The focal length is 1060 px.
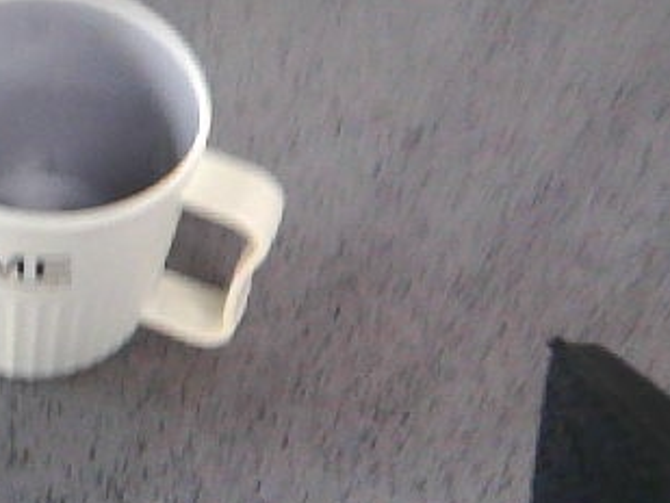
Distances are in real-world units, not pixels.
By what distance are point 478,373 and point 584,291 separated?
0.059 m

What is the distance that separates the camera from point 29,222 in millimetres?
249

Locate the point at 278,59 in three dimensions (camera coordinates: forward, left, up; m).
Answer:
(0.425, 0.023, 0.077)

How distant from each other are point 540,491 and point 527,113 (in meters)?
0.338

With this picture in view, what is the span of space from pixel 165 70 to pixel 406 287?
13.0 centimetres

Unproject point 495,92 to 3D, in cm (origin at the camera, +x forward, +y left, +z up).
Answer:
(44.6, -6.6, 6.6)

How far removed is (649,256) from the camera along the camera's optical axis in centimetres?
41.9

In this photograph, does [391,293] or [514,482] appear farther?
[391,293]

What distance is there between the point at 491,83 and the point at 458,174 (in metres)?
0.054

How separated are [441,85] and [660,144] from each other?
0.307 ft

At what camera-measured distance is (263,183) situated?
28.9cm

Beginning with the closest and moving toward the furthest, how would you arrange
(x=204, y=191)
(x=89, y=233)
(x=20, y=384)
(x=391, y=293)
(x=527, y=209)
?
(x=89, y=233) < (x=204, y=191) < (x=20, y=384) < (x=391, y=293) < (x=527, y=209)

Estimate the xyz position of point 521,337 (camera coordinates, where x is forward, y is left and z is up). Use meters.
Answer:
(0.385, -0.065, -0.029)

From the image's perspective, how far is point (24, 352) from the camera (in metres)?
0.310

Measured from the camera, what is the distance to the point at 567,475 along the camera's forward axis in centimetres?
11.3

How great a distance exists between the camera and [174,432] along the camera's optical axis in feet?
1.082

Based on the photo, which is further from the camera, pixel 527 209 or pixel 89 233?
pixel 527 209

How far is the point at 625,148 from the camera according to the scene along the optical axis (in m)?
0.447

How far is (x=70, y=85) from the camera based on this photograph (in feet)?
1.076

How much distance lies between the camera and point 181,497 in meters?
0.319

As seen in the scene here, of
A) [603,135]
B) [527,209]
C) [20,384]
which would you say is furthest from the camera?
[603,135]

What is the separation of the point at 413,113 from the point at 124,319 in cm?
16.3

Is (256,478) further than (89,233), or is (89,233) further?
(256,478)
